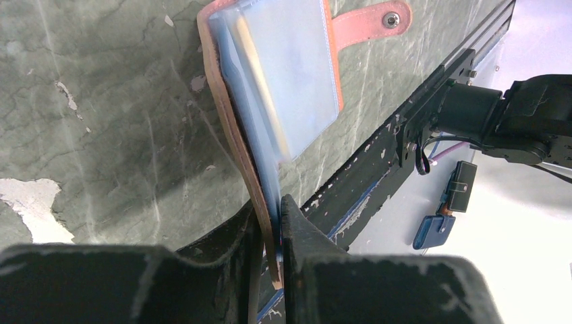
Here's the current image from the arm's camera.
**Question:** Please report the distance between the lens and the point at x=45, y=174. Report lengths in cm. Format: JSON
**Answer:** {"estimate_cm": 10.8}

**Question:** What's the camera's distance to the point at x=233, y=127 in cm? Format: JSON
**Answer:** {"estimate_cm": 11.9}

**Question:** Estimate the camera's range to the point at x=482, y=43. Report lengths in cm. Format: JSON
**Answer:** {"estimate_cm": 44.7}

